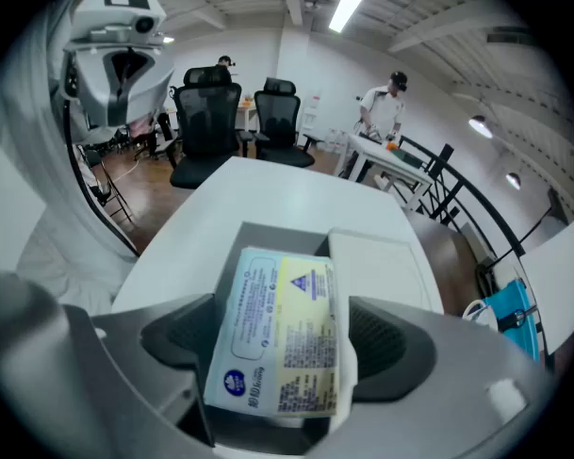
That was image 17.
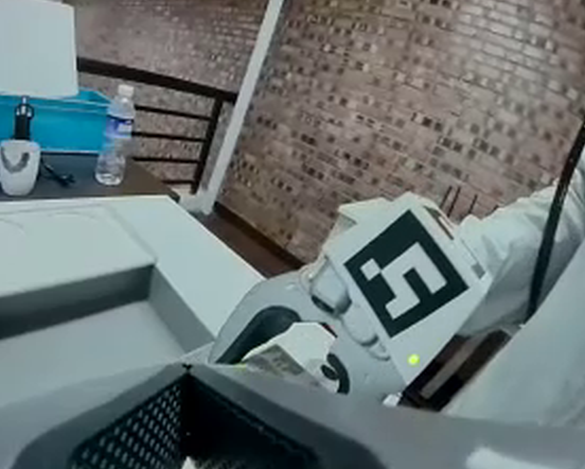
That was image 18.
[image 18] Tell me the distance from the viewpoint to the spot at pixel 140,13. around 304 centimeters
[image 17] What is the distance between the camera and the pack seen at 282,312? around 9 centimeters
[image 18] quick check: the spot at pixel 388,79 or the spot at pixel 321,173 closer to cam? the spot at pixel 388,79
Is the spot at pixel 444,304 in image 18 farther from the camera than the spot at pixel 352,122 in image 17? nope
